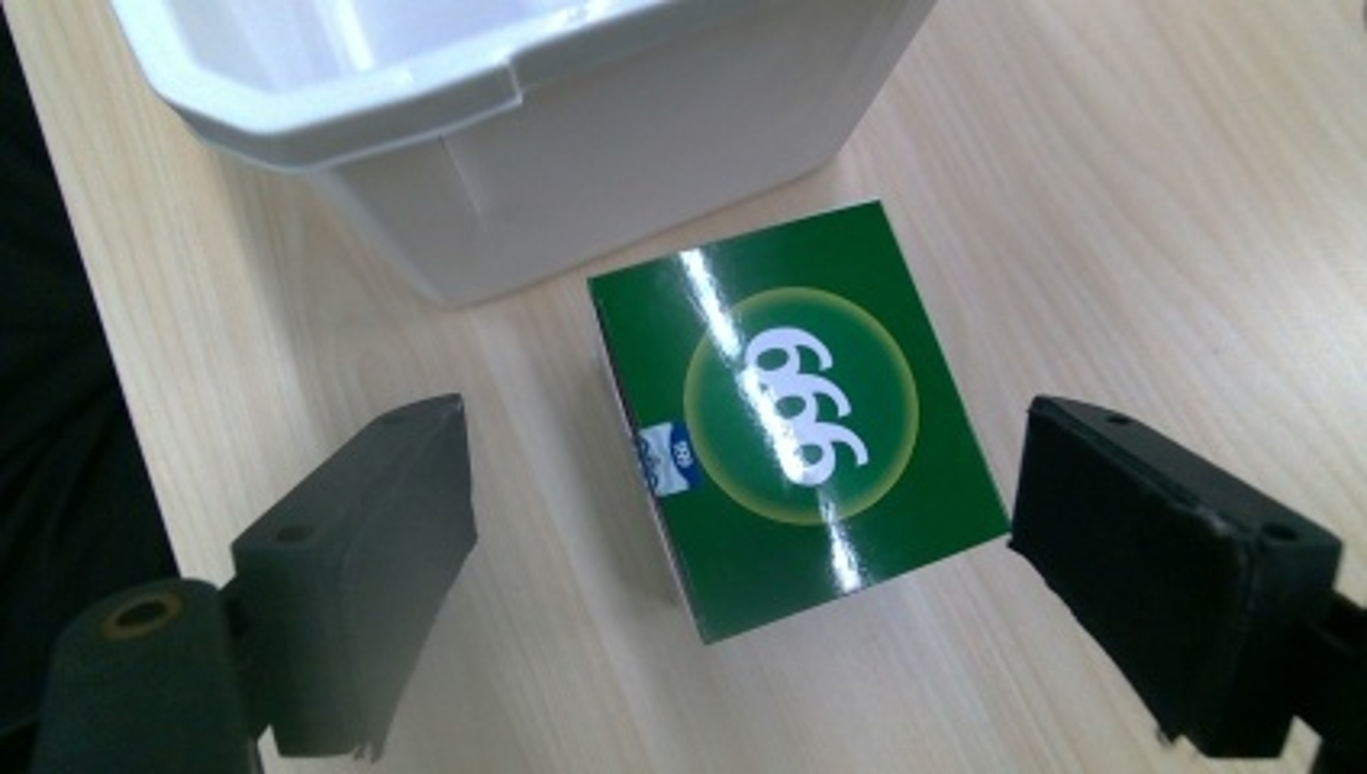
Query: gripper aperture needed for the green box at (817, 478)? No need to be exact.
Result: about 7 cm
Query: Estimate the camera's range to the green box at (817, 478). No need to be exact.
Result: about 15 cm
